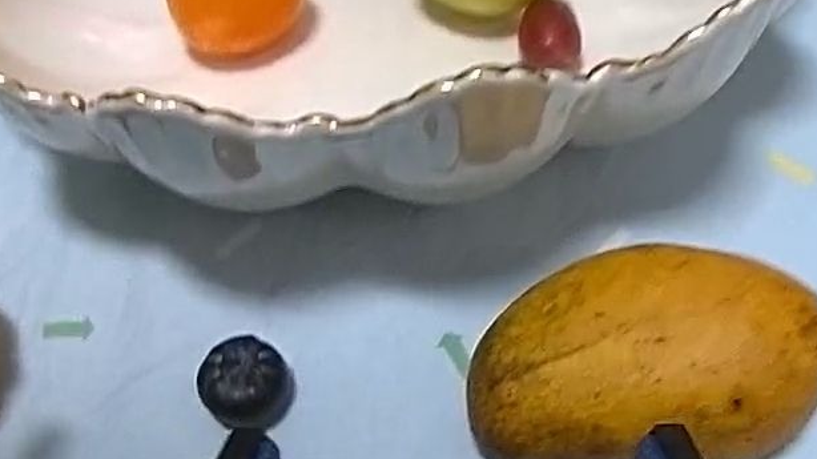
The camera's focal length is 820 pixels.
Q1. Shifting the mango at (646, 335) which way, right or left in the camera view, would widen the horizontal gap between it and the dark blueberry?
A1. Right

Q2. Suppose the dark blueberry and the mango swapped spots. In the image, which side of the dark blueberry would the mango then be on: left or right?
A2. Left

